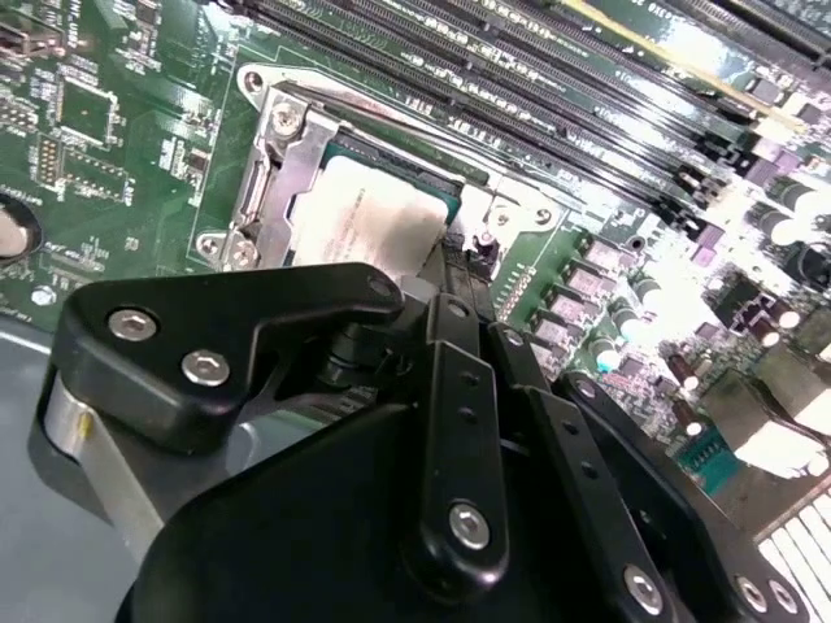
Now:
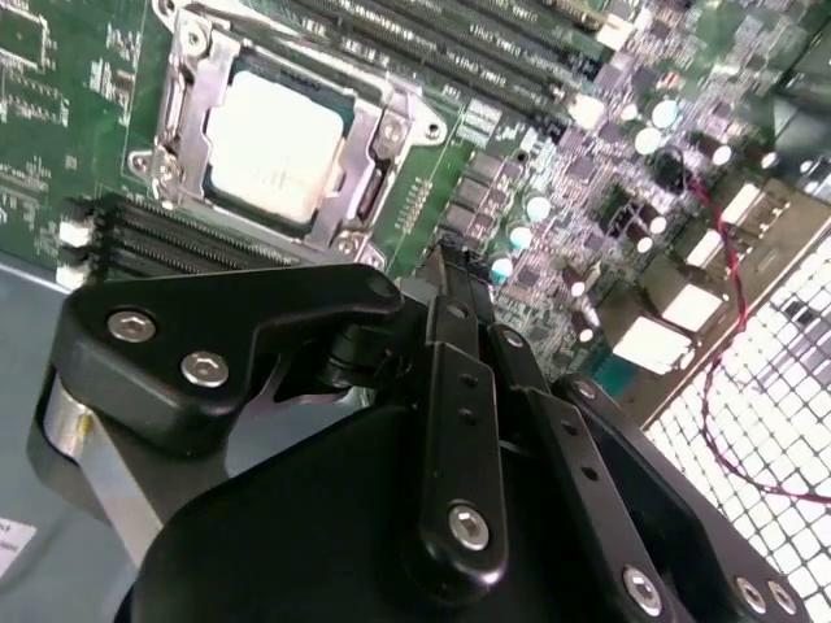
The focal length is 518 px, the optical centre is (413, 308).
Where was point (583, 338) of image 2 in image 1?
[690, 431]
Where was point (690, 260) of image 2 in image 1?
[822, 356]
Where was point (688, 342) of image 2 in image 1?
[819, 446]
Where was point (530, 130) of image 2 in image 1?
[650, 216]
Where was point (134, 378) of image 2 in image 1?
on the gripper
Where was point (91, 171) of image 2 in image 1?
[153, 253]
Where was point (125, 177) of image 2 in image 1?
[190, 259]
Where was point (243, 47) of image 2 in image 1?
[340, 129]
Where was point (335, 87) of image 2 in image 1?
[440, 172]
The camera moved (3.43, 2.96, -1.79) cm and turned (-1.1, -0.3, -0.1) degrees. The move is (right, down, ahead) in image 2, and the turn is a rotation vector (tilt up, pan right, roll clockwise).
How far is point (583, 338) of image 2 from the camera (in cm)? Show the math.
In image 1: (690, 431)
Lens distortion: small
Corrected for the turn = (690, 431) rotated by (1.1, 0.3, 0.1) degrees = (692, 421)
Shift in x = 692 - 583 = 109 px
Pixels from centre = 692 - 413 = 279 px
Depth = (focal length · move right - pixels from centre · move ahead) / shift = (518 · 3.43 - 279 · (-1.79)) / 109 = (1776.74 - (-499.41)) / 109 = 2276.15 / 109 = 20.9 cm
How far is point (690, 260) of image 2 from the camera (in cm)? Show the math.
In image 1: (822, 356)
Lens distortion: small
Corrected for the turn = (822, 356) rotated by (1.1, 0.3, 0.1) degrees = (826, 347)
Shift in x = 826 - 690 = 136 px
Pixels from centre = 826 - 413 = 413 px
Depth = (focal length · move right - pixels from centre · move ahead) / shift = (518 · 3.43 - 413 · (-1.79)) / 136 = (1776.74 - (-739.27)) / 136 = 2516.01 / 136 = 18.5 cm
